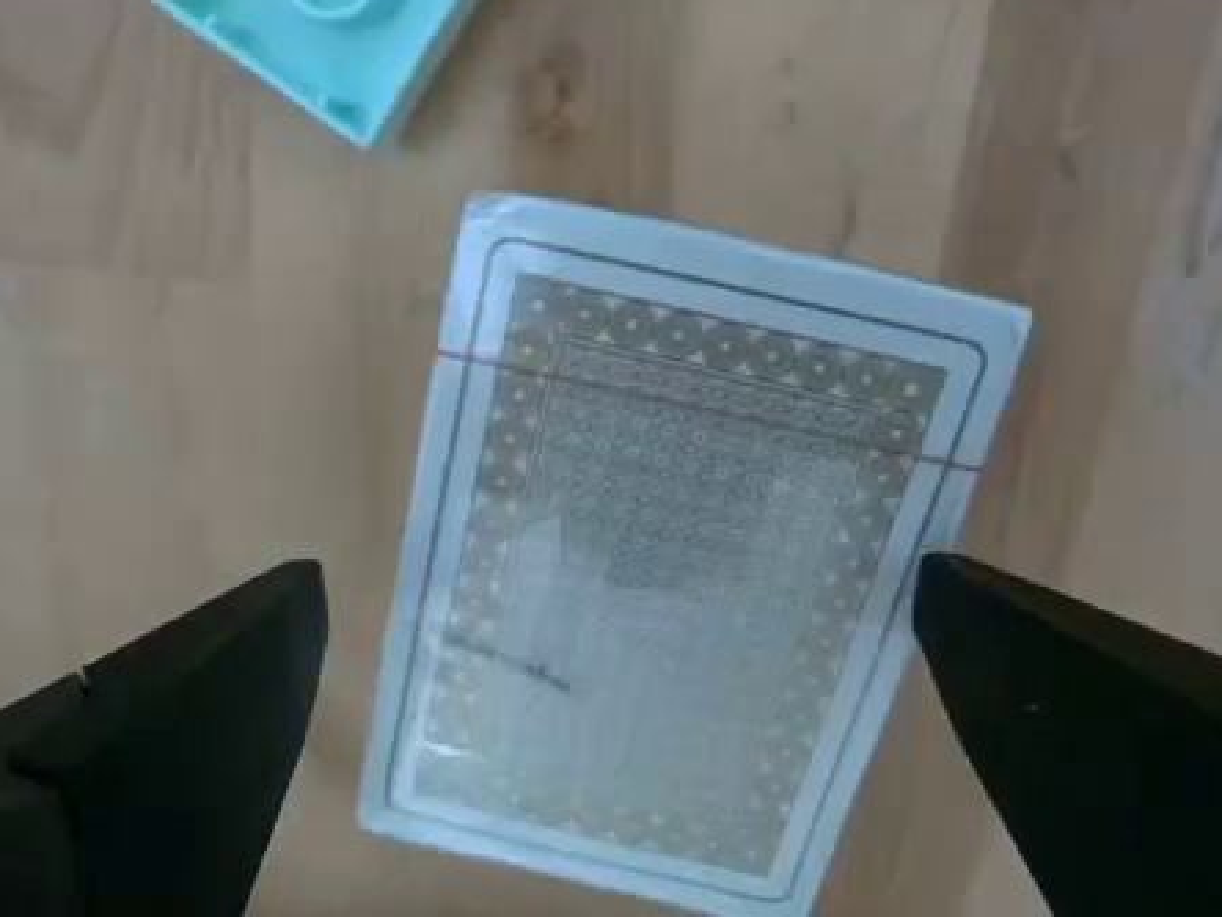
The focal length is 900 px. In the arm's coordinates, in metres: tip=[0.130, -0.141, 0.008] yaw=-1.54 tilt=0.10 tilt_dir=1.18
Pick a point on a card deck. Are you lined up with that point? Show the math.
Card deck: at (692, 546)
Where the gripper would land: (615, 557)
Offset right in the image ~ 0.010 m
Offset up in the image ~ 0.002 m
Image right, in the arm's axes = (cos(yaw), sin(yaw)) = (cos(-1.54), sin(-1.54)) = (0.031, -1.000)
Image up, in the arm's axes = (-sin(yaw), cos(yaw)) = (1.000, 0.031)
Move = offset right * image right + offset up * image up = 0.010 * (0.031, -1.000) + 0.002 * (1.000, 0.031) = (0.002, -0.010) m
Target = tip + move = (0.130, -0.141) + (0.002, -0.010) = (0.132, -0.151) m
Distance to move = sqrt(0.002**2 + (-0.010)**2) = 0.010 m
Lined up (within 0.02 m)? 0.010 < 0.02, so yes
